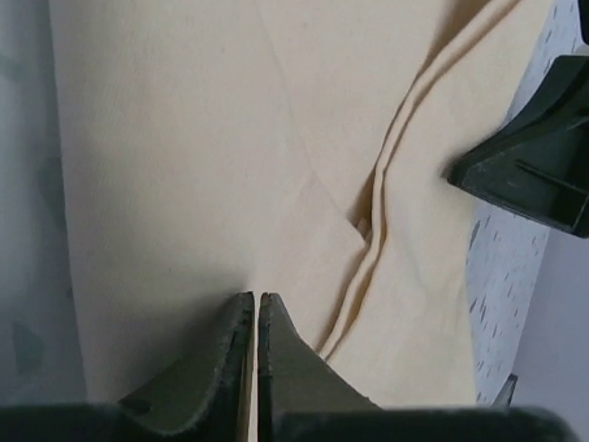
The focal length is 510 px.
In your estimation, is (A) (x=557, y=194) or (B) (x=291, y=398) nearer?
(B) (x=291, y=398)

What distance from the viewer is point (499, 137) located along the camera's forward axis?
276 millimetres

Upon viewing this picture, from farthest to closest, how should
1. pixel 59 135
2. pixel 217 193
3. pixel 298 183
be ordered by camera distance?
pixel 298 183 → pixel 217 193 → pixel 59 135

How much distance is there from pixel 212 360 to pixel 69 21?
0.232 feet

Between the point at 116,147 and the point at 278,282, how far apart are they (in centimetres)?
8.3

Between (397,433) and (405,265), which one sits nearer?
(397,433)

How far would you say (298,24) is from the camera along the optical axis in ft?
0.520

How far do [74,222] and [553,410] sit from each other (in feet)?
3.117

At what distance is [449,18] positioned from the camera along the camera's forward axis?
9.22 inches

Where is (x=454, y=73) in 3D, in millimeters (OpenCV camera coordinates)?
(75, -69, 238)

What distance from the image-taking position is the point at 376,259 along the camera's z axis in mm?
229

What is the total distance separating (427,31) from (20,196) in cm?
18.6

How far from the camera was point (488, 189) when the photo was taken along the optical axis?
0.269 m

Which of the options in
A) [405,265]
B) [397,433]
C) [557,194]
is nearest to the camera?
[397,433]

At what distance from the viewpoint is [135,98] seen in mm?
113

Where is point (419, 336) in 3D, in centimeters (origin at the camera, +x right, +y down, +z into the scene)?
(7.1, 6.6, 29.1)

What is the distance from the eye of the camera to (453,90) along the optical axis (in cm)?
24.3

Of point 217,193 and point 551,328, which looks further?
point 551,328

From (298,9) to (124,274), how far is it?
96mm

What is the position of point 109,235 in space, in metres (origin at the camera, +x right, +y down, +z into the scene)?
(-0.043, 0.003, 0.117)

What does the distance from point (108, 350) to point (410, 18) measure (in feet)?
0.565

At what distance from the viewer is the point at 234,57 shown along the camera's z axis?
0.137m

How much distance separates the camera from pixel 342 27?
17.7cm
